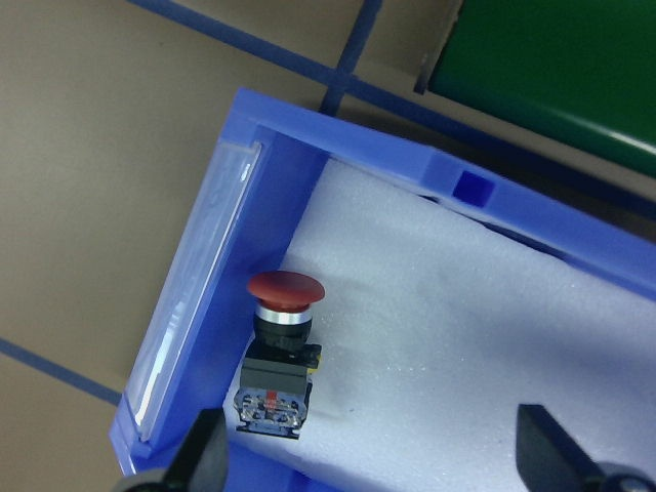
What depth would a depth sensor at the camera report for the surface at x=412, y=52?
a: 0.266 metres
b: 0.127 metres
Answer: a
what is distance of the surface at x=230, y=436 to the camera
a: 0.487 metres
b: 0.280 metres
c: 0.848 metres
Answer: b
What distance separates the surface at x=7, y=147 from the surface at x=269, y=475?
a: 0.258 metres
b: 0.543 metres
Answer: a
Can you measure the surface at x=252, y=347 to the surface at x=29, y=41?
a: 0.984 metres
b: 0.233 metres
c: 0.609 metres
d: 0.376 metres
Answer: b
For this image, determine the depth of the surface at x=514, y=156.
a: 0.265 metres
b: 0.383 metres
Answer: a
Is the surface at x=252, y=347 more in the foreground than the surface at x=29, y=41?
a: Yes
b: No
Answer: a
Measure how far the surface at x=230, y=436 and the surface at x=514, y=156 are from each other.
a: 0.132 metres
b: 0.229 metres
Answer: b
